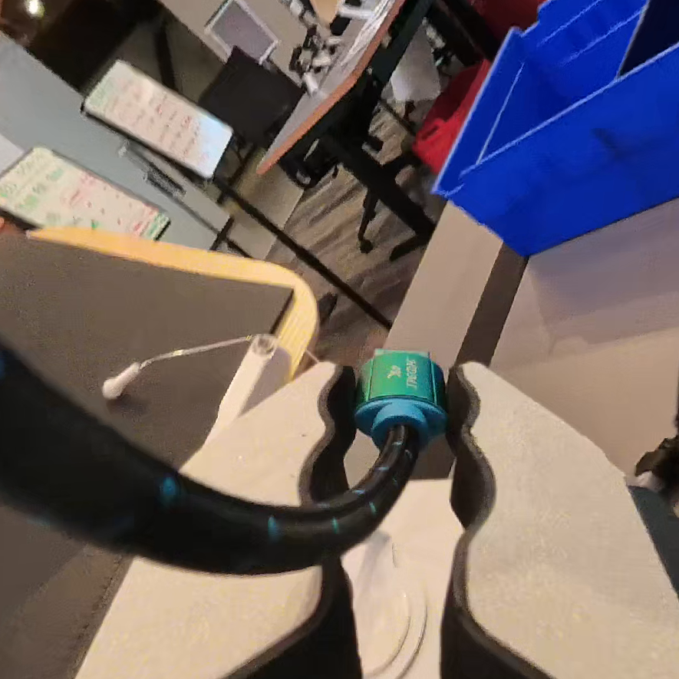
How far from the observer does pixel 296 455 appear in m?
0.10

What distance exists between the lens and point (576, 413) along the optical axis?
1.229 feet

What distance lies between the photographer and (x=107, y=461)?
4.8cm

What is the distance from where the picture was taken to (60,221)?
1442 mm

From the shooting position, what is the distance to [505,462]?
3.69 inches

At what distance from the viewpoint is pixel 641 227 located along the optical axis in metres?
0.44

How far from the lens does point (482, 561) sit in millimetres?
75

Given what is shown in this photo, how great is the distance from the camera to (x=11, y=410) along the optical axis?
0.04m

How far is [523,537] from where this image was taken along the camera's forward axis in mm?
79
